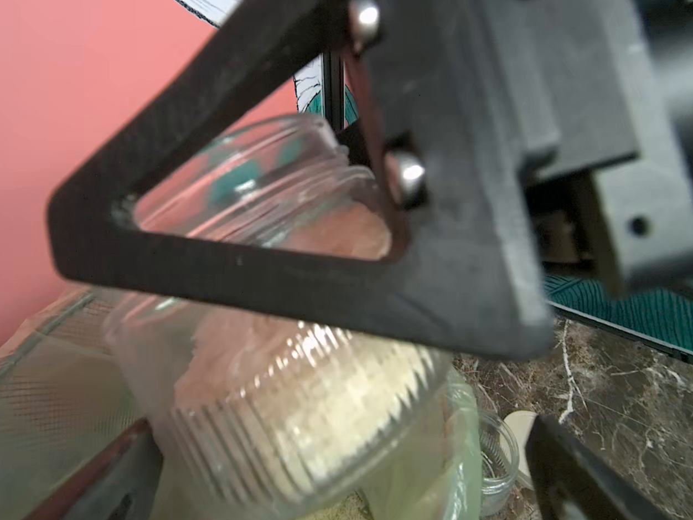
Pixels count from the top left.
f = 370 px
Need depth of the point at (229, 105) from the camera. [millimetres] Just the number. 59
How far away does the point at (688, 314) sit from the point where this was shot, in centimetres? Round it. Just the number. 60
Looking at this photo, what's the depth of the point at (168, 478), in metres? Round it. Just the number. 0.34
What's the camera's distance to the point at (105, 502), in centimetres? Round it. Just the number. 8
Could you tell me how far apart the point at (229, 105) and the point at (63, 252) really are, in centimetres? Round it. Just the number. 4
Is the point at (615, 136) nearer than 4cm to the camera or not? no
